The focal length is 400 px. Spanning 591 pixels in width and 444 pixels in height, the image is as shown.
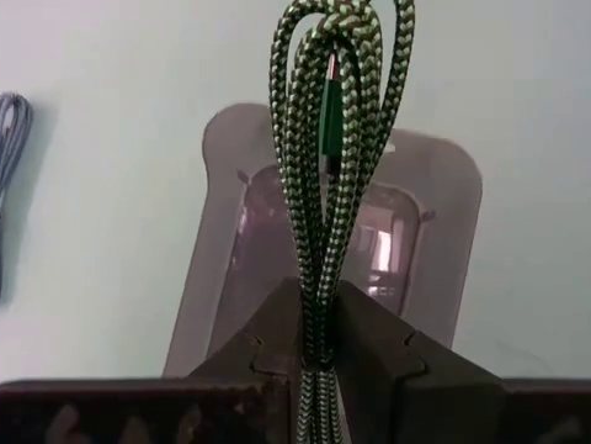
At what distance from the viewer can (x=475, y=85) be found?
0.280 meters

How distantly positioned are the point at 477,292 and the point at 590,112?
0.142 meters

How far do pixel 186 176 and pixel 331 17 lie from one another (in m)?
0.227

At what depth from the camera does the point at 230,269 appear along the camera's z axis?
282 millimetres

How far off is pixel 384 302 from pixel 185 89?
213 mm

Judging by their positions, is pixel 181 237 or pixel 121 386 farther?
pixel 181 237

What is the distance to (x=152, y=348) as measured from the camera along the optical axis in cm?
28.5

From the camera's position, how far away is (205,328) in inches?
11.00

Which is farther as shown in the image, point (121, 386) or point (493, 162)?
point (493, 162)

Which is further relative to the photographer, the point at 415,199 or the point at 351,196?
the point at 415,199

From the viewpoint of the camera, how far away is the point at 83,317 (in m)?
0.292

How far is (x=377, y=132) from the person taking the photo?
89mm

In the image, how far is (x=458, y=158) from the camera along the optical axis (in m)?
0.198

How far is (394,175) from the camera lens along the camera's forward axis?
276mm

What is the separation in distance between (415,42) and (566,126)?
116mm

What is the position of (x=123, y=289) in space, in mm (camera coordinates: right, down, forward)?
(-127, 50, 289)

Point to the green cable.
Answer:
(329, 160)

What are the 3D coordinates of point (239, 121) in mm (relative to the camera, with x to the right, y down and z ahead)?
(-30, -54, 215)
